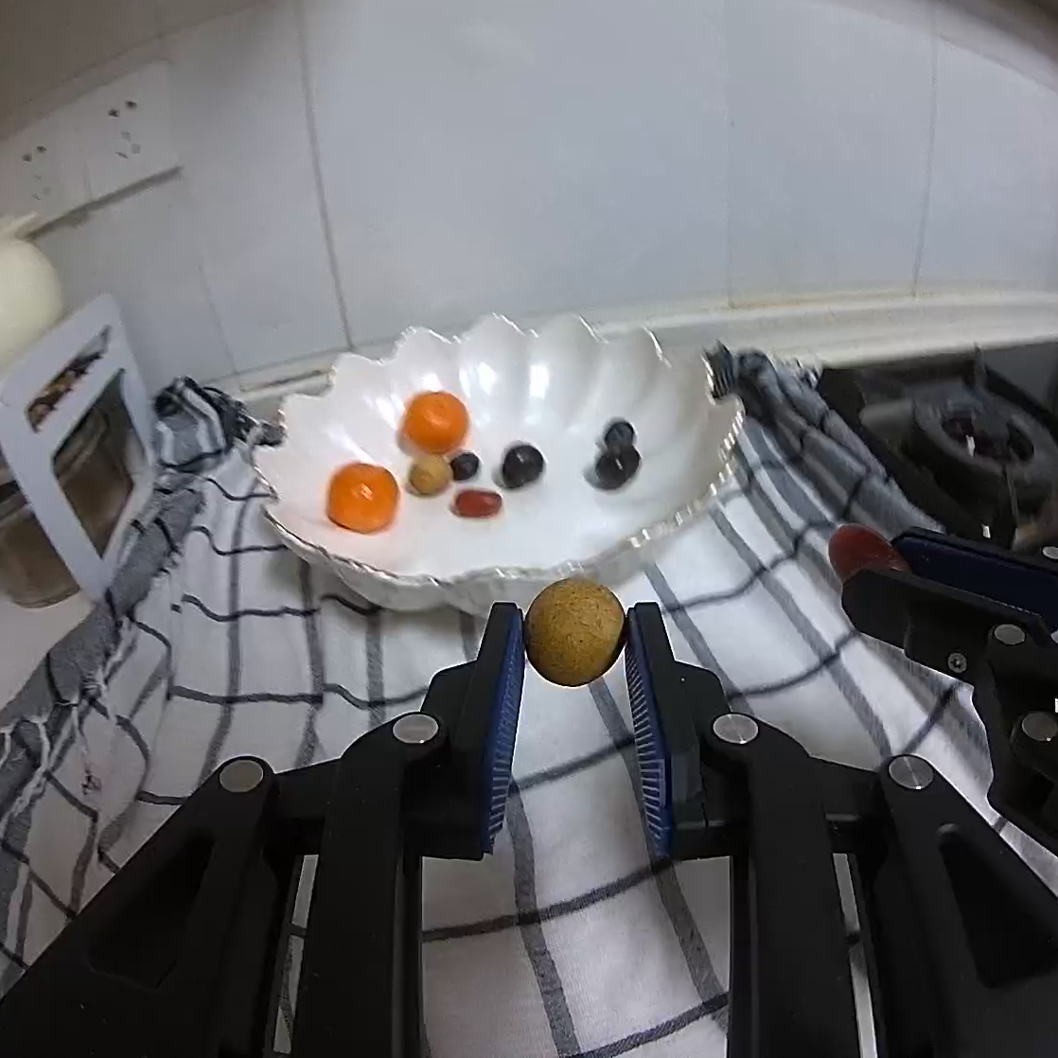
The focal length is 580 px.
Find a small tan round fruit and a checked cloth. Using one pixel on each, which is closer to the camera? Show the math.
Small tan round fruit: at (573, 630), depth ≈ 11.1 cm
Checked cloth: at (354, 680), depth ≈ 25.7 cm
Depths: 11.1 < 25.7
Answer: small tan round fruit
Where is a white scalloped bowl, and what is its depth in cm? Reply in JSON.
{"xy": [657, 534], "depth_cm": 23.8}
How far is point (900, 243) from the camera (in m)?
0.519
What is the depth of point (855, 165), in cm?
45.7
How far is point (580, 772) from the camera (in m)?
0.218
